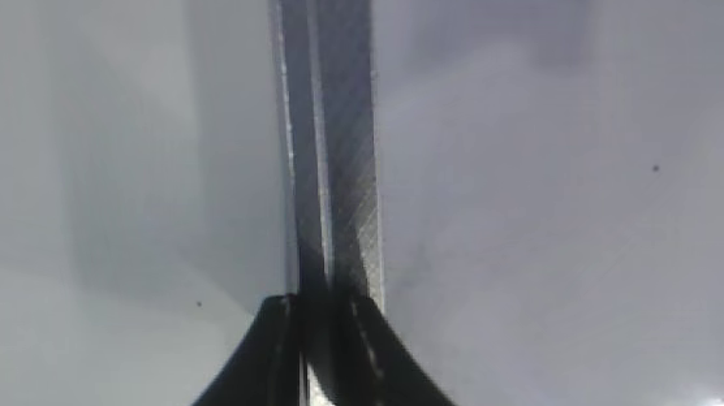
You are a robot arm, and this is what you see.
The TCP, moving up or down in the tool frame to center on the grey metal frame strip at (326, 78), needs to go 5.1 centimeters up.
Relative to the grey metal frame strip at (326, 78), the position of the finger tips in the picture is lower.
